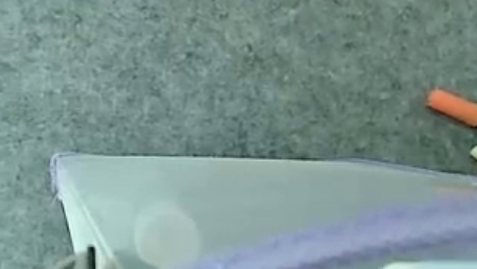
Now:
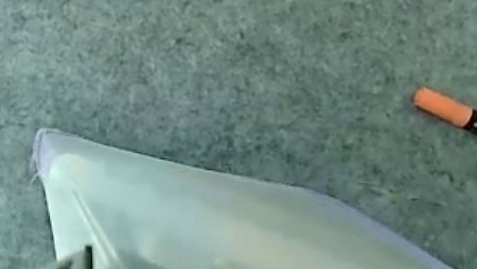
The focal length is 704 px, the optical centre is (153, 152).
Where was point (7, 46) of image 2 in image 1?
[23, 64]
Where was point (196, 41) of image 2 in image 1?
[205, 54]
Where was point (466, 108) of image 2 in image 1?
out of view
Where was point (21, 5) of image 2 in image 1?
[35, 26]
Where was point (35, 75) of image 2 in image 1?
[51, 91]
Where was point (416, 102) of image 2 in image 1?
[429, 103]
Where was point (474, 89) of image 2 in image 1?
out of view
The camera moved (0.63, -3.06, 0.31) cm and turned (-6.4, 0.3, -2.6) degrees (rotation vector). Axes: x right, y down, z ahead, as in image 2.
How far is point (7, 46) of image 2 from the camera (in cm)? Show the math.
Same point in image 1: (23, 64)
Lens distortion: small
With the camera's turn undone = (23, 64) rotated by (6.4, -0.3, 2.6) degrees = (22, -24)
Shift in y = -24 - 46 = -70 px
Pixels from centre = -24 - 152 = -176 px
Depth = (focal length · move down - pixels from centre · move ahead) / shift = (704 · (-3.06) - (-176) · 0.31) / (-70) = (-2154.24 - (-54.56)) / (-70) = -2099.68 / (-70) = 30.0 cm
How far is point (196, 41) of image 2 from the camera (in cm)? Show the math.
Same point in image 1: (205, 54)
Lens distortion: small
With the camera's turn undone = (205, 54) rotated by (6.4, -0.3, 2.6) degrees = (209, -25)
Shift in y = -25 - 41 = -66 px
Pixels from centre = -25 - 152 = -177 px
Depth = (focal length · move down - pixels from centre · move ahead) / shift = (704 · (-3.06) - (-177) · 0.31) / (-66) = (-2154.24 - (-54.87)) / (-66) = -2099.37 / (-66) = 31.8 cm
